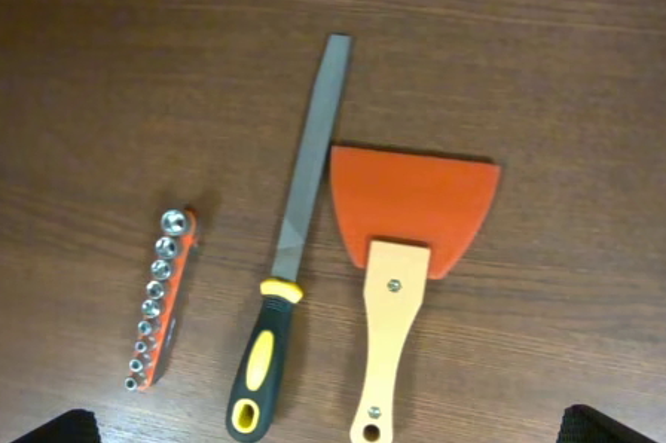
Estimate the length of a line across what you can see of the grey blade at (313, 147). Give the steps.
Physical size: about 15.1 cm
Edges: (282, 279), (340, 36)
Size in pixels = sqrt((340 - 282)^2 + (279 - 36)^2) = 250 px
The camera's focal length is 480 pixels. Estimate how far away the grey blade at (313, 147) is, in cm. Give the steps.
Depth = focal length * physical size / size in pixels = 480 * 15.1 / 250 = 29.0 cm
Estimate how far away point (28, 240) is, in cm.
33.6
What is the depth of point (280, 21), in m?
0.299
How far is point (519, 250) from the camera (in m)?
0.280
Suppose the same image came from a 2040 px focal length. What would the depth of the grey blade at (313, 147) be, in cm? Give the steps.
Depth = focal length * physical size / size in pixels = 2040 * 15.1 / 250 = 123.2 cm
